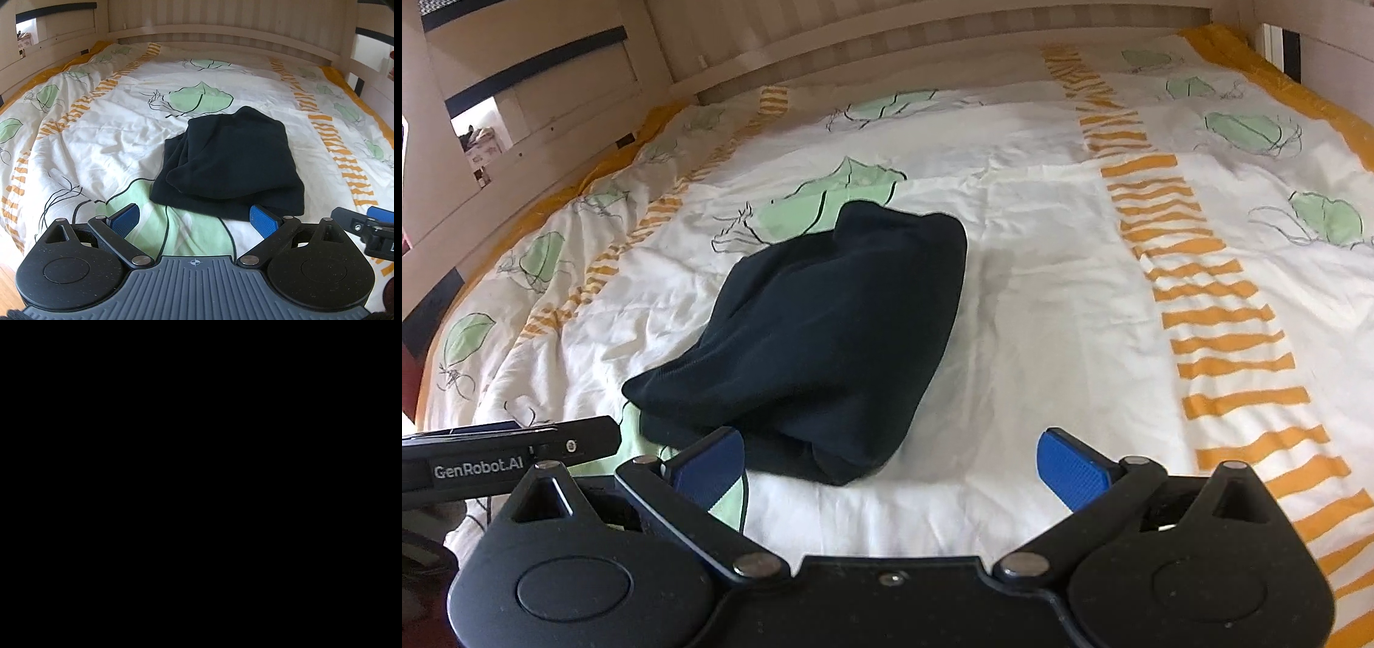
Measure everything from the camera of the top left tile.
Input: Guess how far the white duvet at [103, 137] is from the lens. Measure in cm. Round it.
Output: 40 centimeters
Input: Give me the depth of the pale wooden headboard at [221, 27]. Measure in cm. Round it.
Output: 97 centimeters
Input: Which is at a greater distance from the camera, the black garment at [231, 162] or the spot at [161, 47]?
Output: the spot at [161, 47]
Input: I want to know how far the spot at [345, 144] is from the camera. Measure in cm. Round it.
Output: 41 centimeters
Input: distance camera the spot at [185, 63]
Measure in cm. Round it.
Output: 88 centimeters
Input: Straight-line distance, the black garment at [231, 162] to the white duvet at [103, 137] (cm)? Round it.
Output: 31 centimeters
